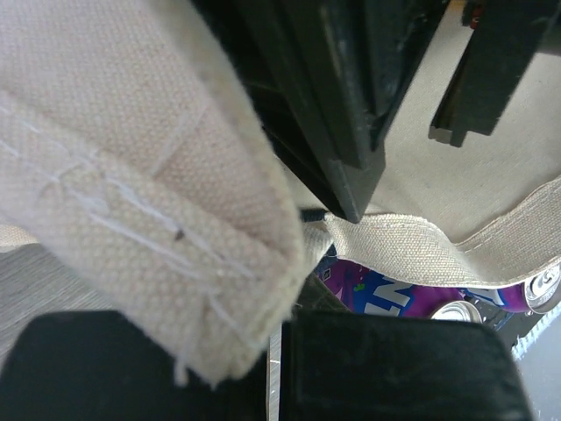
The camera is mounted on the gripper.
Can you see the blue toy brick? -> nope
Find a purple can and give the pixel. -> (394, 295)
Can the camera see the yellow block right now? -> nope
